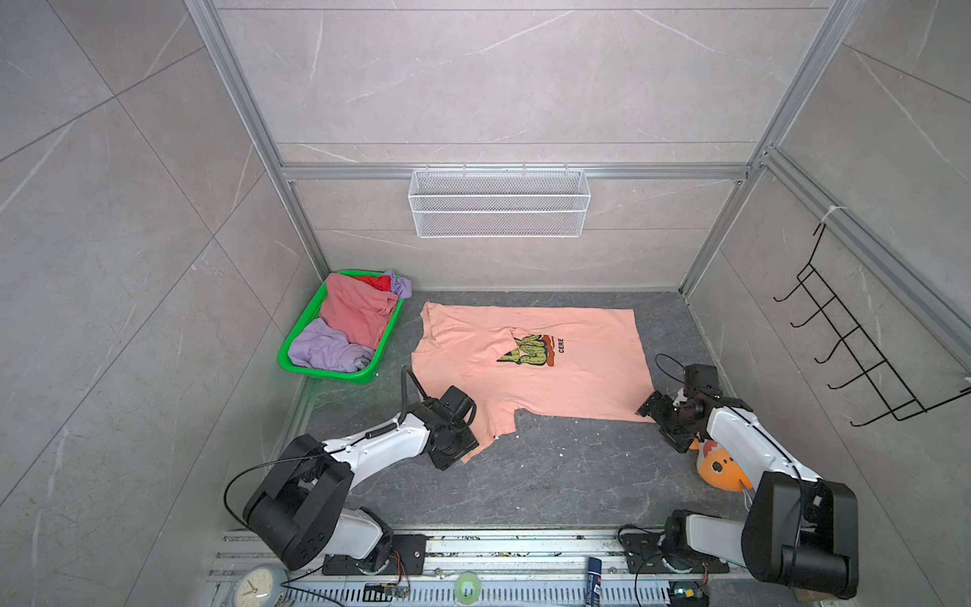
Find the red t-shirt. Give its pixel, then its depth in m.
(384, 283), 1.077 m
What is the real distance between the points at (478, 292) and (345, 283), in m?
0.409
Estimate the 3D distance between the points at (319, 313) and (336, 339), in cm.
11.7
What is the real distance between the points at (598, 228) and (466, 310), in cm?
46.6
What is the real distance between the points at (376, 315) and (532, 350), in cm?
45.7
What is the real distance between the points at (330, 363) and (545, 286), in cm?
71.3
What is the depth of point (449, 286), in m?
1.286
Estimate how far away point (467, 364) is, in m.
1.041
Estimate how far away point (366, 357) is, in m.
0.994
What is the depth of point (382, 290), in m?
1.064
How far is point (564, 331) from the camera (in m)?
1.113
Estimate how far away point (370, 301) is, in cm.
103.4
